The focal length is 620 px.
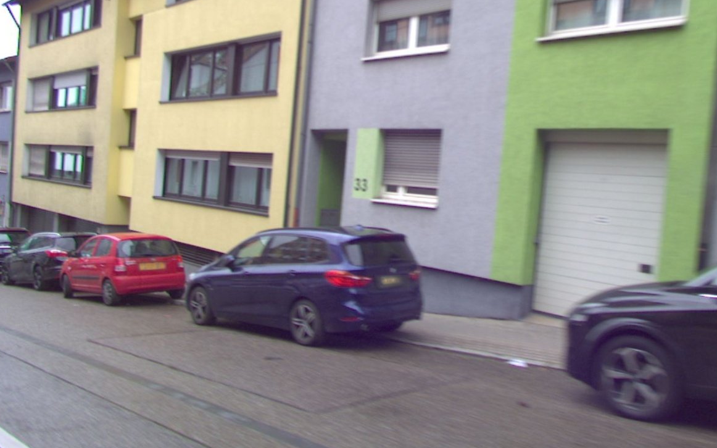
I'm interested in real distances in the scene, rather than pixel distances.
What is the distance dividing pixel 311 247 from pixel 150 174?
473 inches

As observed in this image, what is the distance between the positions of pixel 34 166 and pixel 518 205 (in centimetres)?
2523

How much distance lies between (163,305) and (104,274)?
1696mm

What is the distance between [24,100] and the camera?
28829 mm

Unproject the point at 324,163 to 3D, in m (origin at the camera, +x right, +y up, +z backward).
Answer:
(-0.72, 1.30, -13.89)

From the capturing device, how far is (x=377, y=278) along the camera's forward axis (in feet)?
27.3

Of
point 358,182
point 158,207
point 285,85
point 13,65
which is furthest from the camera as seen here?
point 13,65

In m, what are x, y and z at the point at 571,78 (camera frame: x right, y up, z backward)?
(3.20, 2.13, -8.91)

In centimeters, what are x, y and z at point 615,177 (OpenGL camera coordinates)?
(379, 67, -872)

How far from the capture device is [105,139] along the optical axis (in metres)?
22.0

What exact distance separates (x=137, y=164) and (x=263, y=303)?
12409 millimetres

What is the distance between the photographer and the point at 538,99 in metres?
9.30

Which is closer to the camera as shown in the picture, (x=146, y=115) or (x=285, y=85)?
(x=285, y=85)

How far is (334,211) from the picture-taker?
14.4 m

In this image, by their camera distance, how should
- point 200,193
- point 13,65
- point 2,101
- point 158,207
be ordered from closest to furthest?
point 200,193 → point 158,207 → point 13,65 → point 2,101

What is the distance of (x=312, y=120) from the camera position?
1354cm

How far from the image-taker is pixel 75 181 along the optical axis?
24.0 metres

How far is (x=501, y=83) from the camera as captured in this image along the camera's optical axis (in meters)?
9.82

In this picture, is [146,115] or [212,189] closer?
[212,189]

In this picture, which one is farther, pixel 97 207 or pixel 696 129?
pixel 97 207

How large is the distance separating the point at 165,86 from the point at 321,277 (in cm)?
1276

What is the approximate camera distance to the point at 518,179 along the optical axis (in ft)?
31.4

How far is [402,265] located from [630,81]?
4060 mm
